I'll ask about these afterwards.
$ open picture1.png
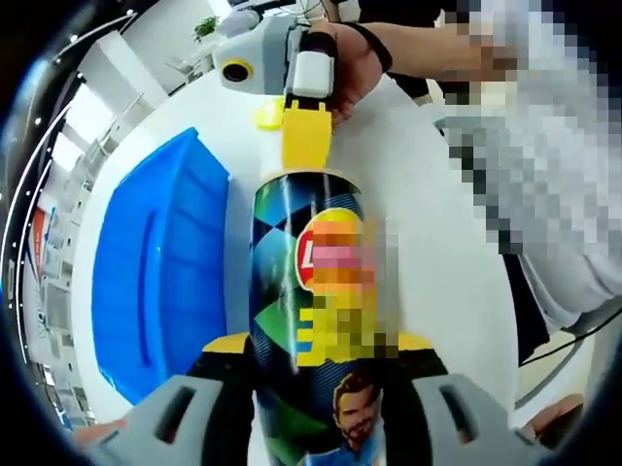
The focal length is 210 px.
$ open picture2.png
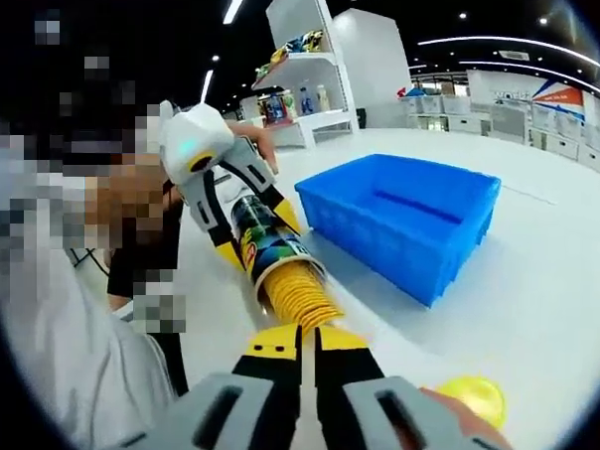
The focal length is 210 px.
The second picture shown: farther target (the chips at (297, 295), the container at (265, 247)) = the container
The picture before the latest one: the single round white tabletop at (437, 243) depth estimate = 13.3 cm
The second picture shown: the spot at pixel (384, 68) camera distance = 210.5 cm
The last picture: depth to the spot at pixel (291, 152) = 101.6 cm
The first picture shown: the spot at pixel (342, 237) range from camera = 8.8 cm
